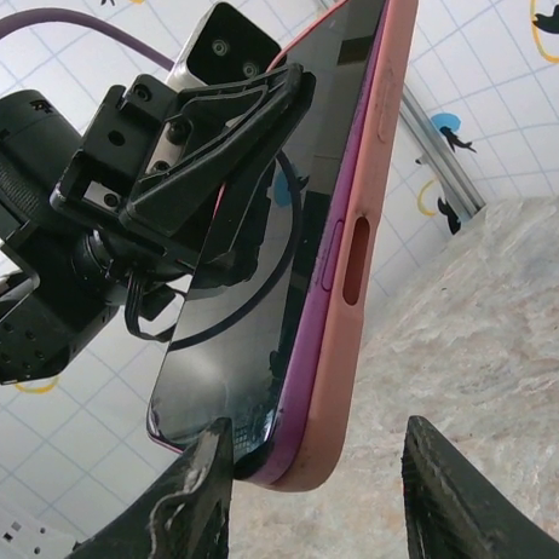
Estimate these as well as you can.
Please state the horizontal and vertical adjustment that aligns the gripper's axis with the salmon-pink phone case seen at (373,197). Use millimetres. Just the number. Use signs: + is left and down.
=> [-12, -39]
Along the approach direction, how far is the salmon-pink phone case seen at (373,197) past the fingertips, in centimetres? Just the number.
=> 3.9
